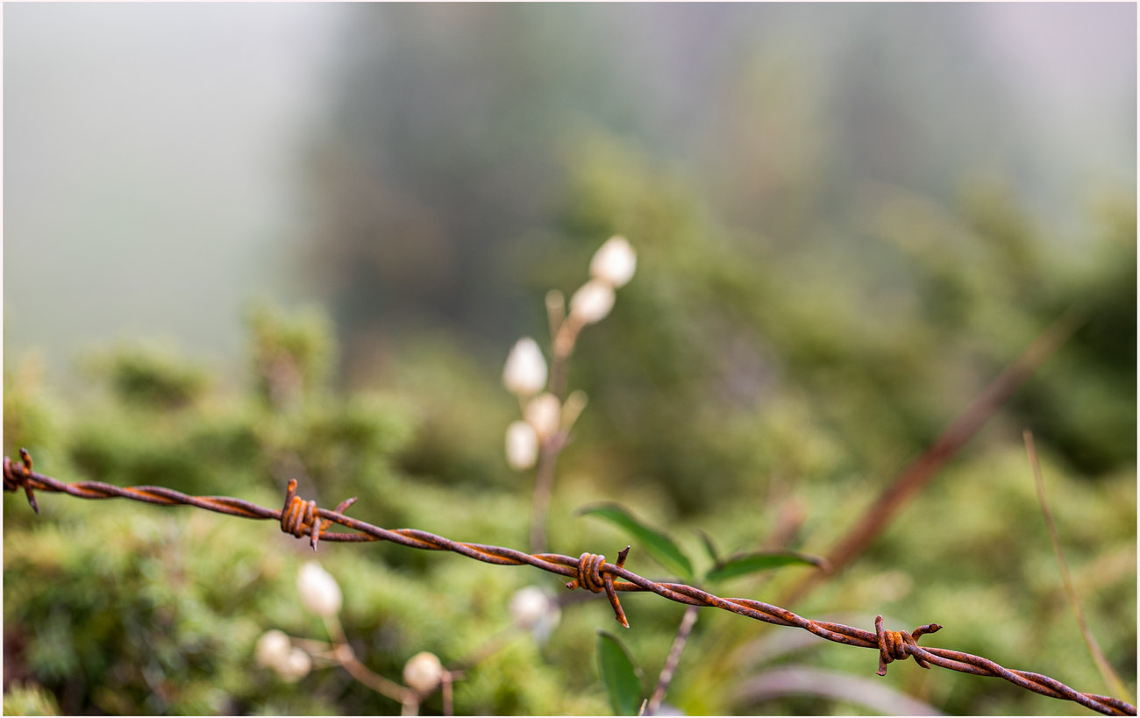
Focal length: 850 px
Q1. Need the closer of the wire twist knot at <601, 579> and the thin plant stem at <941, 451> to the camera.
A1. the wire twist knot

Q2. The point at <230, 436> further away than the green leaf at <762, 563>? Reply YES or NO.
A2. YES

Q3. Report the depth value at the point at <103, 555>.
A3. 36 centimeters

